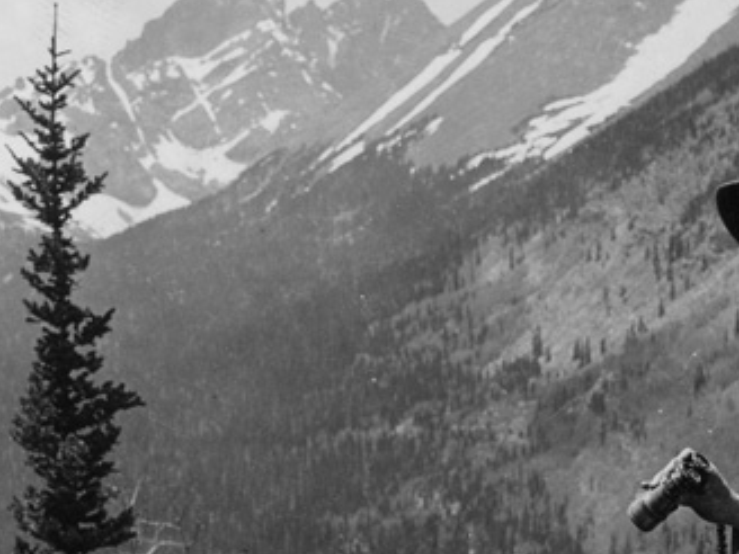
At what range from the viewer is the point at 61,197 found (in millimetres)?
28685

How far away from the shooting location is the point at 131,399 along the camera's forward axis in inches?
1114

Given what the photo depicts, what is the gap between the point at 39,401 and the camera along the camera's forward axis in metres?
27.2

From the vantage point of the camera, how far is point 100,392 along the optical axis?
27647 millimetres

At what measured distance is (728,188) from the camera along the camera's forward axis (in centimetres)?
370

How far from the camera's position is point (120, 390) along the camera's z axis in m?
28.2

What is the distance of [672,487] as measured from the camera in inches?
145
